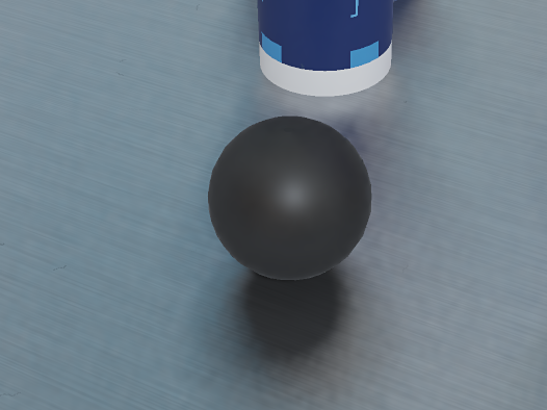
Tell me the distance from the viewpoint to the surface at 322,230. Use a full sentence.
The camera sees the surface at 322,230 at a depth of 19.0 inches.
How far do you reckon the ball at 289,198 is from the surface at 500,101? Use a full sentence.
The segment joining the ball at 289,198 and the surface at 500,101 has a length of 7.4 inches.
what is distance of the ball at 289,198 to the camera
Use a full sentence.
Seen from the camera, the ball at 289,198 lies at a depth of 18.8 inches.
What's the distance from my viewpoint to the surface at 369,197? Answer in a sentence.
The distance from the camera to the surface at 369,197 comes out to 19.8 inches.
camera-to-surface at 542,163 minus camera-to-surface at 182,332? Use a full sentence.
The depth offset of the surface at 542,163 relative to the surface at 182,332 is 3.3 inches.
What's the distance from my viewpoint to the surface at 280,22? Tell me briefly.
The surface at 280,22 is at a depth of 24.3 inches.
